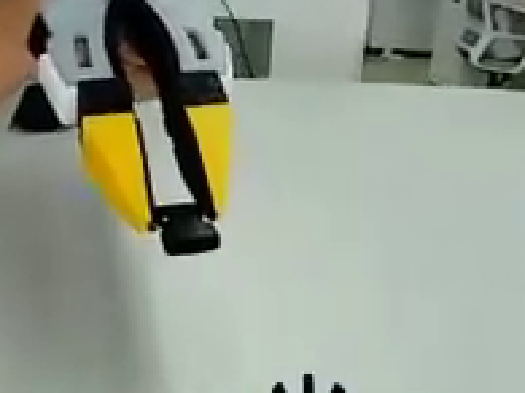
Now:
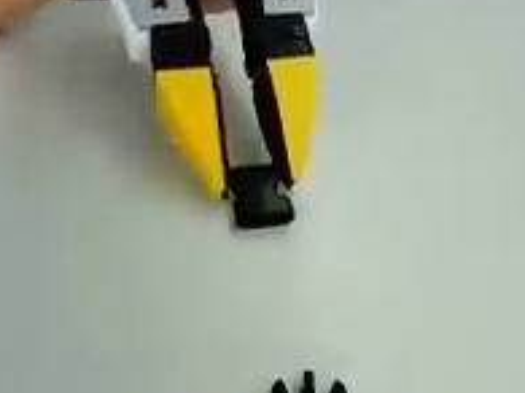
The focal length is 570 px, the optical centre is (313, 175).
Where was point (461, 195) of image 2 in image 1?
[361, 350]
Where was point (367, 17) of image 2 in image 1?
[289, 163]
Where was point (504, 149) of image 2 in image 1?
[404, 303]
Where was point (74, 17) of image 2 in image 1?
[18, 155]
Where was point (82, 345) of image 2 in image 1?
out of view
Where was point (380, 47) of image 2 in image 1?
[299, 197]
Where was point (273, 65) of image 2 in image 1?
moved
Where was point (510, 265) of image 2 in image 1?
out of view
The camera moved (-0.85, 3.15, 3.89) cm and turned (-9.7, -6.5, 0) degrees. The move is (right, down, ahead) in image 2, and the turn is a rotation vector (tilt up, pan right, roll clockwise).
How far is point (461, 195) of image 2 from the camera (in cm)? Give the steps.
Match in image 1: (361, 350)
Lens distortion: too large to triangulate
Depth by eye ≈ 23.7 cm
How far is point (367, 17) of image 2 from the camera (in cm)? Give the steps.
Match in image 1: (289, 163)
Lens distortion: too large to triangulate
Depth by eye ≈ 42.3 cm
